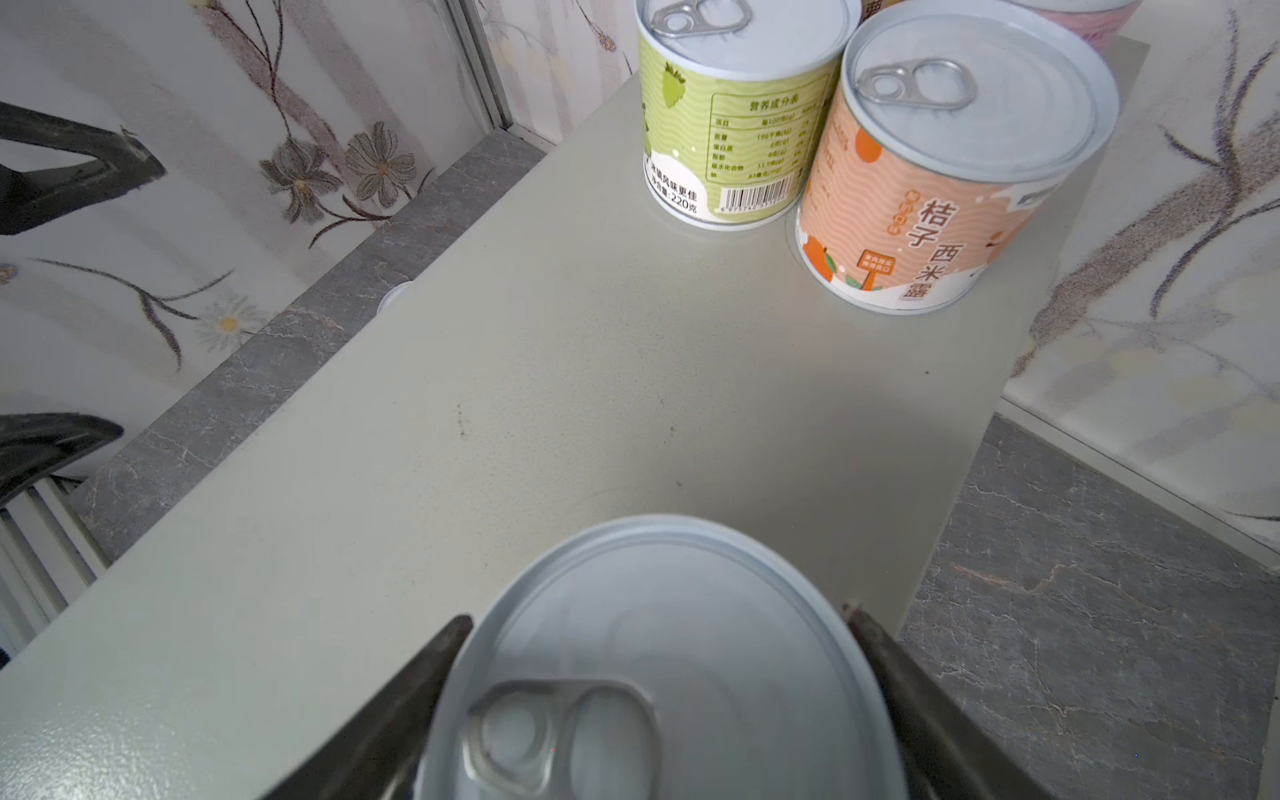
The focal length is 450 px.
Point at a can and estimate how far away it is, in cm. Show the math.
Position in the image: (975, 107)
Endpoints: (844, 59), (1022, 227)
Apparent size = sqrt((1022 - 844)**2 + (227 - 59)**2) = 245 px
Actual size ~ 7.2 cm
Depth = focal length * actual size / apparent size = 450 * 7.2 / 245 = 13.2 cm
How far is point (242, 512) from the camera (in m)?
0.150
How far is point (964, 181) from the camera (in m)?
0.122
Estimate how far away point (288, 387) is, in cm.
56.6
